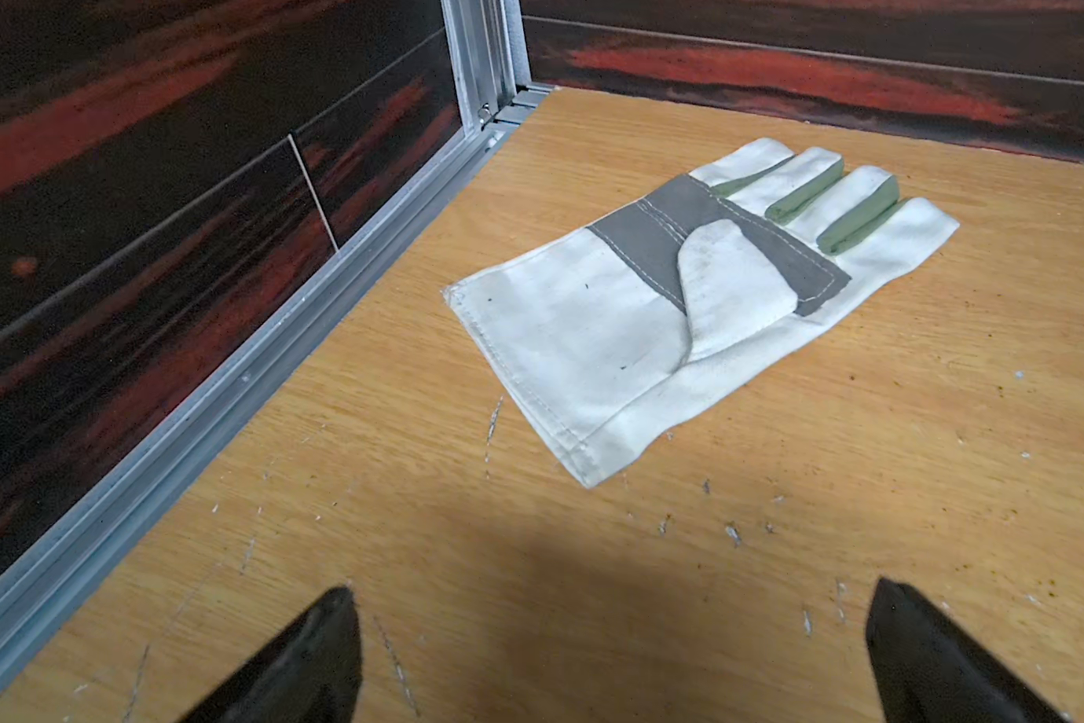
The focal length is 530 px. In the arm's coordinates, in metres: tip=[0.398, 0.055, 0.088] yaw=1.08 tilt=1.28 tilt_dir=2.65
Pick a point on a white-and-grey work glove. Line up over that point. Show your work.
White-and-grey work glove: at (652, 316)
Where the gripper would land: (601, 717)
Error right in the picture ≈ 0.024 m
Error up in the picture ≈ 0.149 m
Picture right, in the arm's axes = (cos(yaw), sin(yaw)) = (cos(1.08), sin(1.08)) = (0.471, 0.882)
Picture up, in the arm's axes = (-sin(yaw), cos(yaw)) = (-0.882, 0.471)
Move = error right · picture right + error up · picture up = 0.024 · (0.471, 0.882) + 0.149 · (-0.882, 0.471) = (-0.120, 0.091) m
New position = tip + move = (0.398, 0.055) + (-0.120, 0.091) = (0.278, 0.146) m
Length of the move = √((-0.120)² + 0.091²) = 0.151 m
Lined up already (within 0.02 m)? 0.151 ≥ 0.02, so no
